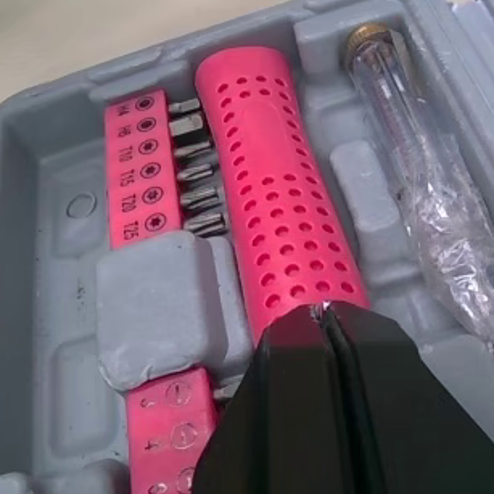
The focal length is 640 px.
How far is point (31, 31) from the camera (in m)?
0.21
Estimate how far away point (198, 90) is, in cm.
15.0
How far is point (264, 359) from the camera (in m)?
0.08
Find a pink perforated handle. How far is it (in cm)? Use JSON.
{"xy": [295, 256], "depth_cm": 11.5}
